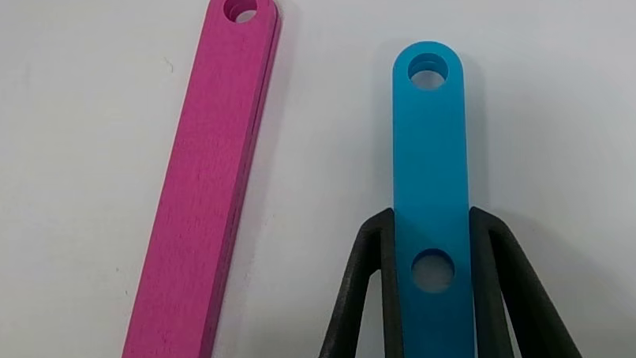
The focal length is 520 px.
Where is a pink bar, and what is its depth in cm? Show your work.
Pixel: (227, 77)
Edge pixels: (152, 230), (232, 248)
Size in pixels = √((232 - 152)² + (248 - 230)²) = 82 px
Actual size ≈ 1.9 cm
Distance from the camera = focal length × actual size / size in pixels = 520 × 1.9 / 82 = 12.0 cm
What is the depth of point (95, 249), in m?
0.124
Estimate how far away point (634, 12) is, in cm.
12.7
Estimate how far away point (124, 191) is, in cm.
12.7
